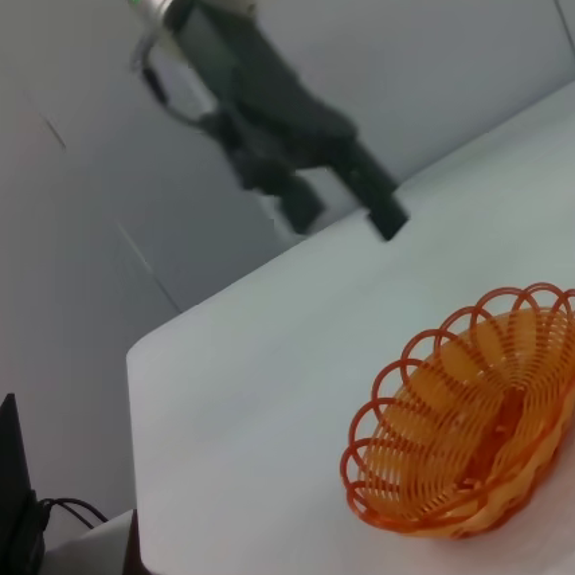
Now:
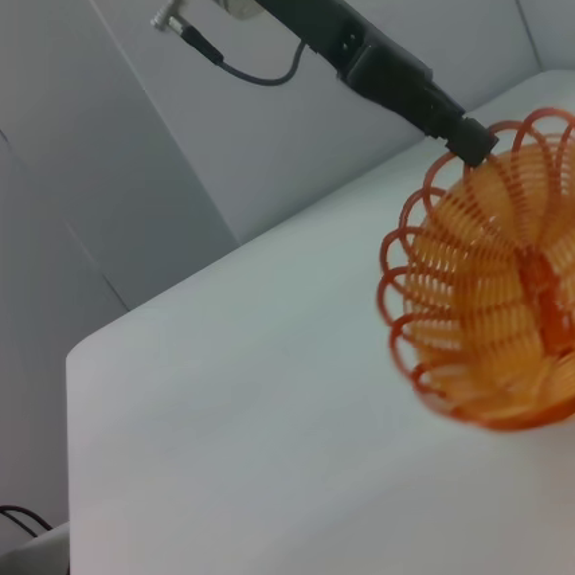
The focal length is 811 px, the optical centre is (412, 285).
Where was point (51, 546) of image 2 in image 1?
[108, 536]
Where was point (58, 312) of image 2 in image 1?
[112, 312]
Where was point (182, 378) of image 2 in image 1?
[235, 374]
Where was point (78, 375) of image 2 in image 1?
[137, 372]
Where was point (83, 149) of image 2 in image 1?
[136, 156]
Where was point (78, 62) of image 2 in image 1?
[131, 72]
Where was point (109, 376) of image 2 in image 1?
[166, 373]
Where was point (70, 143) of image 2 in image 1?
[124, 150]
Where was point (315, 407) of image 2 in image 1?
[362, 401]
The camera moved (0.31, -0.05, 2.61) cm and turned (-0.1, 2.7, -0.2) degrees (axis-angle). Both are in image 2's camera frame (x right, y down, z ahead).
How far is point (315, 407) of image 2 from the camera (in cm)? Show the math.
Match in image 1: (362, 401)
Lens distortion: small
Corrected for the turn = (362, 401) rotated by (0.1, -2.7, 0.2) degrees = (323, 400)
Parallax in x = 323 − 315 = 8 px, too small to triangulate
Depth ≈ 53.6 cm
